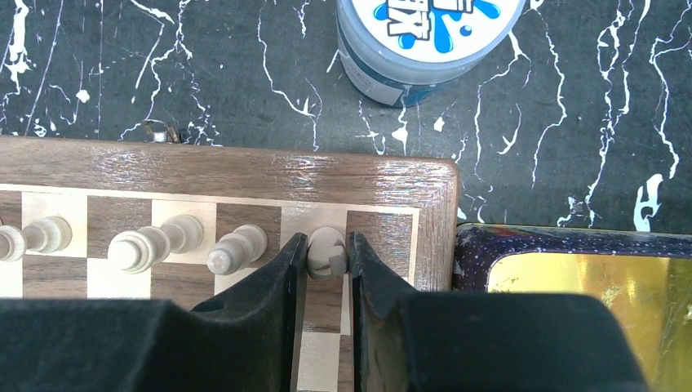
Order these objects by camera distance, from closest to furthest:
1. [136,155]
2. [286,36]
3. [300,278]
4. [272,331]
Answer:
[272,331], [300,278], [136,155], [286,36]

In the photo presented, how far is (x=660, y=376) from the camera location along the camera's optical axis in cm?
19.3

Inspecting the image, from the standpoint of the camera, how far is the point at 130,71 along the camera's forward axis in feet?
0.60

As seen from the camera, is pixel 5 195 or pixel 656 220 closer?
pixel 5 195

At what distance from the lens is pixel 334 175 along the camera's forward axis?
0.16 meters

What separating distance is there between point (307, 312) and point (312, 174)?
6.6cm

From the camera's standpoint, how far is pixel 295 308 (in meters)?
0.10

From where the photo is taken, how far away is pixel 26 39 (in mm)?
182

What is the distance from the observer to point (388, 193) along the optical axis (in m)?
0.17

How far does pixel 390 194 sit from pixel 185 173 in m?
0.10

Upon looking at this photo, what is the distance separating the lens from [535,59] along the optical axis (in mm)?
185

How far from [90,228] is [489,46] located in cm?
18.6

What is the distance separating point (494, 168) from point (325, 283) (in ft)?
0.35

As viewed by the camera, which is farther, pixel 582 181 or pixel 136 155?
pixel 582 181

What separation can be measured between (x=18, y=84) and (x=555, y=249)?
10.63 inches

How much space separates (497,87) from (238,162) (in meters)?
0.14

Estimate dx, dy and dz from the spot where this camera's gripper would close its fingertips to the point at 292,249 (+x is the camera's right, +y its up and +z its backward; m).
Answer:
(-0.010, 0.001, 0.031)

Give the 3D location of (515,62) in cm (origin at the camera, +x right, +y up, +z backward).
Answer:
(8.9, 7.2, -18.5)

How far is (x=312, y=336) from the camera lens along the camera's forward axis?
0.557 ft

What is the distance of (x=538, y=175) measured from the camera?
0.19m

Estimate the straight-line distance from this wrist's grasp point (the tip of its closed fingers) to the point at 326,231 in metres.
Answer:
0.009

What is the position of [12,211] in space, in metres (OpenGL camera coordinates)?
(-0.157, -0.006, -0.164)

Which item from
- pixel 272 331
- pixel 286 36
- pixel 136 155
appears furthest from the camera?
pixel 286 36

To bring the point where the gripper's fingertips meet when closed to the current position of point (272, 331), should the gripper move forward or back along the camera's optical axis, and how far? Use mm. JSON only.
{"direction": "back", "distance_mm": 80}

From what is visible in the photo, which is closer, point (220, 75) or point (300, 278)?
point (300, 278)

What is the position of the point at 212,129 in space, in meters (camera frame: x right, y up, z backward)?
(-0.071, 0.037, -0.187)

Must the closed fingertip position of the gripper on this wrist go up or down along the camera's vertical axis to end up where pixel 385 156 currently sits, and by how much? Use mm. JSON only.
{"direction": "up", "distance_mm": 38}
